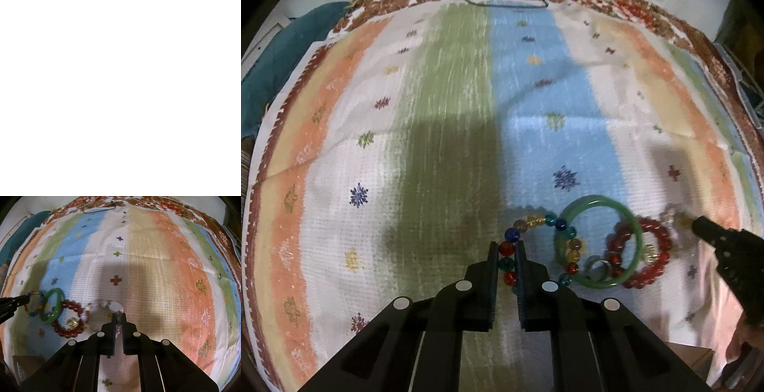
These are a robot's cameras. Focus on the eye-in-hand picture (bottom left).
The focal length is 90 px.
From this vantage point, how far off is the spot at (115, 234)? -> roughly 204 mm
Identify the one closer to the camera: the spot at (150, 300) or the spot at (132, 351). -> the spot at (132, 351)
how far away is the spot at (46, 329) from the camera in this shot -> roughly 129 mm
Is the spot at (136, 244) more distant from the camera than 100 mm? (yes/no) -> yes
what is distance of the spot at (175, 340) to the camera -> roughly 115 mm
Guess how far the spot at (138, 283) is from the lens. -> roughly 151 mm
